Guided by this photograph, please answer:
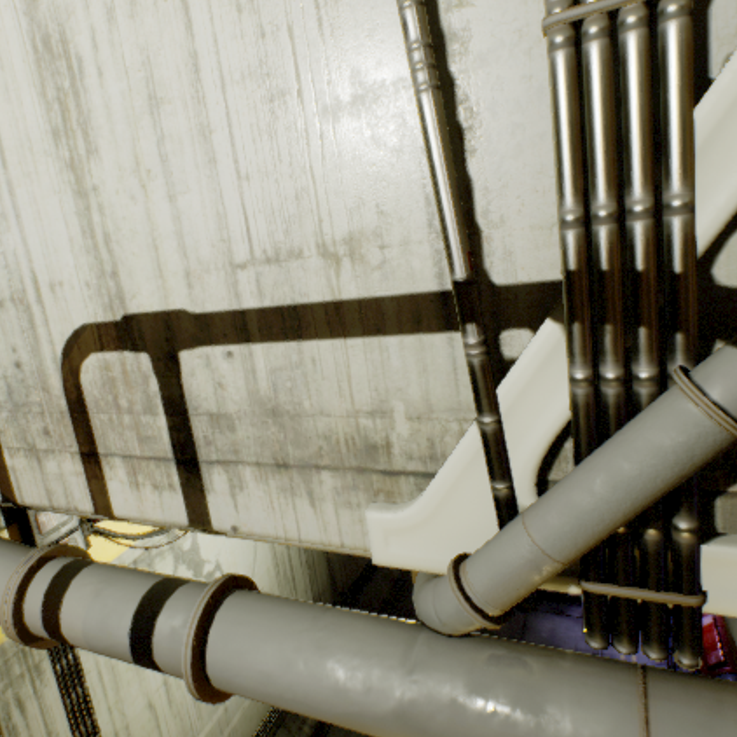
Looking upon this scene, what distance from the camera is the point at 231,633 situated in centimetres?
283

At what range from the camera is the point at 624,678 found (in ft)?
7.48

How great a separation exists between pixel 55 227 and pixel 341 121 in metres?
1.96

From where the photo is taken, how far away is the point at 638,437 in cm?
201

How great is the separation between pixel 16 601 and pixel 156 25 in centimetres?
343

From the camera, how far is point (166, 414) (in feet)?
10.7

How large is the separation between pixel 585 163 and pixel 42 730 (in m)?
7.41

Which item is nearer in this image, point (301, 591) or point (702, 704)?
point (702, 704)

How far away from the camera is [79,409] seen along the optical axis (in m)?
3.56

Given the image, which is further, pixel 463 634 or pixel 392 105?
pixel 463 634

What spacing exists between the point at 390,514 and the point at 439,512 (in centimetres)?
25

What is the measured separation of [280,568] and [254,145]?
362 inches

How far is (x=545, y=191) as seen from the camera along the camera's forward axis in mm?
2198

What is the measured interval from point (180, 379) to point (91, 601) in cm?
142

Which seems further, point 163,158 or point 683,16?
point 163,158

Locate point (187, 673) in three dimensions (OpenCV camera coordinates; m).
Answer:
(-0.92, 1.53, 2.81)

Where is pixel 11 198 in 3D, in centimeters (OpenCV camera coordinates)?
(-223, -106, 327)

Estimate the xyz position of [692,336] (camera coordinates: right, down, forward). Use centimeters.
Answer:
(112, -12, 204)

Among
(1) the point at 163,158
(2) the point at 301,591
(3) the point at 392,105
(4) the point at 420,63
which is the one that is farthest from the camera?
(2) the point at 301,591

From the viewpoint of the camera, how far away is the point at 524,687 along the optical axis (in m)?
2.32

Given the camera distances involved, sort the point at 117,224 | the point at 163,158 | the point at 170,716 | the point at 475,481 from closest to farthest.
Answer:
1. the point at 475,481
2. the point at 163,158
3. the point at 117,224
4. the point at 170,716

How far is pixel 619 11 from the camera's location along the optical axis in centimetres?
185

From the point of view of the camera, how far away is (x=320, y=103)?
7.91 feet
